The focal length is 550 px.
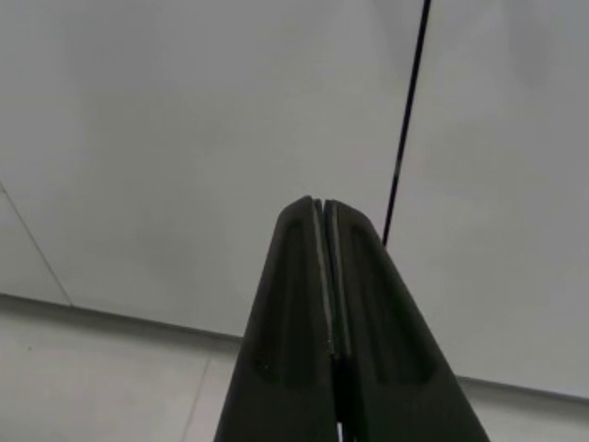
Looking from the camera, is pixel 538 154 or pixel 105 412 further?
pixel 105 412

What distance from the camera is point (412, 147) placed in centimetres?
45.6

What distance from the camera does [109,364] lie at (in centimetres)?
78.9

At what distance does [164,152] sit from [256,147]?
8.8cm

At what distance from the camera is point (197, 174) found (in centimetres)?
51.3

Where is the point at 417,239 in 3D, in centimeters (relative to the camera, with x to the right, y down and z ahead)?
(12.2, 1.8, 54.2)

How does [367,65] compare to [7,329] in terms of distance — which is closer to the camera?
[367,65]

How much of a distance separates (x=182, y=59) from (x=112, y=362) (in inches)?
20.88

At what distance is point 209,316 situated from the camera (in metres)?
0.713

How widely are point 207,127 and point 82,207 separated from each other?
197mm

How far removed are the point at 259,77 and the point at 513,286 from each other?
0.348 metres

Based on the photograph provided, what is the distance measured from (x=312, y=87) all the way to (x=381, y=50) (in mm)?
60

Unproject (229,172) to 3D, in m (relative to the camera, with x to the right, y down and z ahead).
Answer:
(-0.060, -0.045, 0.505)

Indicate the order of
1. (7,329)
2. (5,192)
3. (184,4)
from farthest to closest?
1. (7,329)
2. (5,192)
3. (184,4)

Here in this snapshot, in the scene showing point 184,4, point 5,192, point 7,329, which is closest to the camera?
point 184,4

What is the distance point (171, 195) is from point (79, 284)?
0.815ft

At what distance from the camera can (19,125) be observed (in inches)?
19.68

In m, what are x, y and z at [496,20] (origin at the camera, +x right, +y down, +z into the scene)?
(0.134, -0.133, 0.366)

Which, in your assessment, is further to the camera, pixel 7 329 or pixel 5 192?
pixel 7 329

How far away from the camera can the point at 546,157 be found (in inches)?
17.49

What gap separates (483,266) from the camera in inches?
22.01

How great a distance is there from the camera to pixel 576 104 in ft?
1.322

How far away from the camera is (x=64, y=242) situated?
63.5cm
